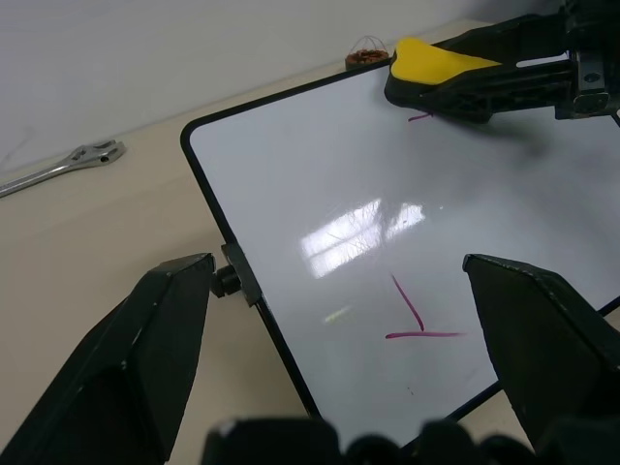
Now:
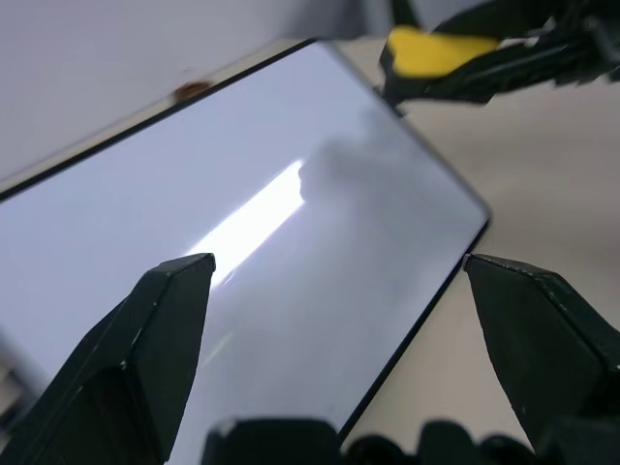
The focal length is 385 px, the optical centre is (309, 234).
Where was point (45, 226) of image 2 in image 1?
[266, 140]
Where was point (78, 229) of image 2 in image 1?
[290, 149]
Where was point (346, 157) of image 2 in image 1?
[540, 144]
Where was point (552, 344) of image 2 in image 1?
on the gripper
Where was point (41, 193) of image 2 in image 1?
[268, 112]
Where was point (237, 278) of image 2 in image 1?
[409, 229]
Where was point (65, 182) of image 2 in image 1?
[287, 108]
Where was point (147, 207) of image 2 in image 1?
[347, 145]
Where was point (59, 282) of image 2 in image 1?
[268, 188]
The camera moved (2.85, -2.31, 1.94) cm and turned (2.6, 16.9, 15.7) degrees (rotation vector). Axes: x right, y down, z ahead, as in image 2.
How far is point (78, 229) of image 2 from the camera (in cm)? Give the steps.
Same point in image 1: (290, 149)
Lens distortion: small
Without the rotation = (290, 149) rotated by (-2.6, -16.9, -15.7) degrees = (151, 187)
Disparity in x = 151 - 78 = 73 px
Pixels from centre = 151 - 309 = -158 px
Depth = (focal length * move right - pixels from centre * move ahead) / disparity = (385 * 2.85 - (-158) * 1.94) / 73 = (1097.25 - (-306.52)) / 73 = 1403.77 / 73 = 19.2 cm
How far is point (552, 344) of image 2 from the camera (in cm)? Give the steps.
Same point in image 1: it moves with the camera, so can't triangulate
Depth: about 6.9 cm
